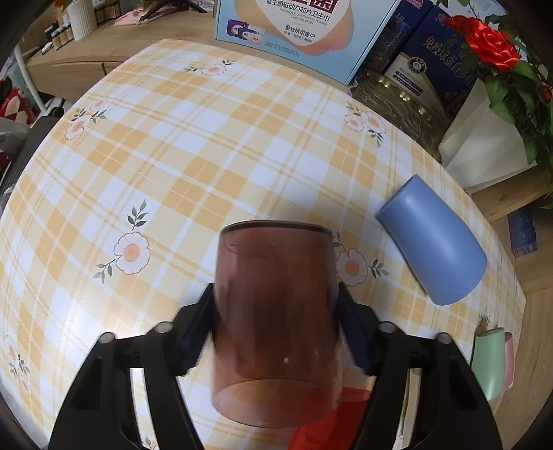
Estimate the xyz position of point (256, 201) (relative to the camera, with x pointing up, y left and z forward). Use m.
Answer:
(0.021, 0.014, 0.157)

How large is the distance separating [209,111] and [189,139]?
0.129 ft

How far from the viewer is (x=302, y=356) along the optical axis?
7.6 centimetres

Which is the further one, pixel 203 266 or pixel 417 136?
pixel 417 136

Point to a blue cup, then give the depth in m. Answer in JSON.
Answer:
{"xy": [434, 244], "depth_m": 0.130}

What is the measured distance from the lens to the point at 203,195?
0.15m

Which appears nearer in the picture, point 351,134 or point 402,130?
point 351,134

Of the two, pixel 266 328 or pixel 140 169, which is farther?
pixel 140 169

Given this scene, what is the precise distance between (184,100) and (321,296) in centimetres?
21.2

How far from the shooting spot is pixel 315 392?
71mm

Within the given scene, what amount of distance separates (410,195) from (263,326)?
139 mm

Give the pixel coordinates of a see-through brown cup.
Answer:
(275,325)

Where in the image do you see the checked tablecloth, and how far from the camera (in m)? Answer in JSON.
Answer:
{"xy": [207, 156], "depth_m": 0.159}

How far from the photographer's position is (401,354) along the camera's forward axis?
55 mm

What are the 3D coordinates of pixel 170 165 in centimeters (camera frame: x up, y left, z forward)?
(5.1, 8.3, 14.9)

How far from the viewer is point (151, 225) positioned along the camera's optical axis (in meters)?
0.13

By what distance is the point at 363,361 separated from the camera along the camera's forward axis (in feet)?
0.21

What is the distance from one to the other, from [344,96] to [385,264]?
217 millimetres

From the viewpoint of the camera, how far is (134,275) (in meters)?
0.12

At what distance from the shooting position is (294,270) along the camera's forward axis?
0.284 feet
